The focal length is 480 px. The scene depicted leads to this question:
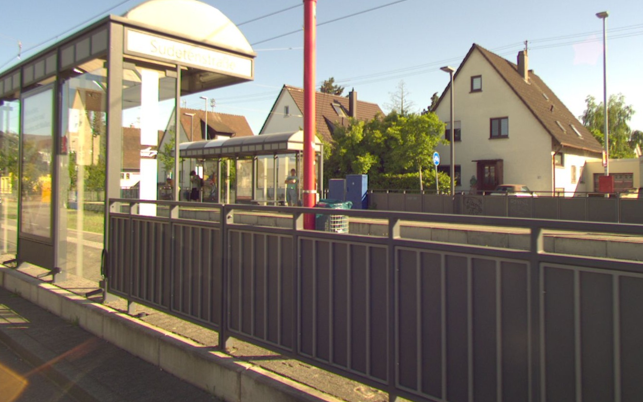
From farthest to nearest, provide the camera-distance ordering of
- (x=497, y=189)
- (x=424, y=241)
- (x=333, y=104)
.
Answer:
(x=333, y=104) → (x=497, y=189) → (x=424, y=241)

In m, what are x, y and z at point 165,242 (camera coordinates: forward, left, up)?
(11.77, 3.71, -0.93)

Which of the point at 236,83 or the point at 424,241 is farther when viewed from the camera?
the point at 424,241

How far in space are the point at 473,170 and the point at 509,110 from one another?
4178 mm

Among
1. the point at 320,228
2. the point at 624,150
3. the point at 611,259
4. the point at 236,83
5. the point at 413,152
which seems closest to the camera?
the point at 236,83

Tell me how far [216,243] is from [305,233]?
113 inches

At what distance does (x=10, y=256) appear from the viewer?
25.6 feet

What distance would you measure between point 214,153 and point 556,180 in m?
19.0

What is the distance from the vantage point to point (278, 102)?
4224cm

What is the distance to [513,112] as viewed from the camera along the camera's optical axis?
2755 cm

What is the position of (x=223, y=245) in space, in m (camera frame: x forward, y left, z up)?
(11.01, 2.19, -0.96)

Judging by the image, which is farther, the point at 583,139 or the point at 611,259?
the point at 583,139

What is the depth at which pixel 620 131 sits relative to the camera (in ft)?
175

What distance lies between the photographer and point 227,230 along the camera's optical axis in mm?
14582

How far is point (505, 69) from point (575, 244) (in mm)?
23813

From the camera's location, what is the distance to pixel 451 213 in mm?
14464

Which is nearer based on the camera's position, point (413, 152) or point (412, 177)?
point (413, 152)

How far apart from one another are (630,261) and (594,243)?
2.35ft

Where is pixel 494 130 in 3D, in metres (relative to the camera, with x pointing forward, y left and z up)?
(28.63, -10.59, 4.21)

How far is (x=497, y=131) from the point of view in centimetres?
2840

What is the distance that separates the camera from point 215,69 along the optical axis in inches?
214

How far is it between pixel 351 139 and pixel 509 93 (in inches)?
396

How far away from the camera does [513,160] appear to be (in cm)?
2765
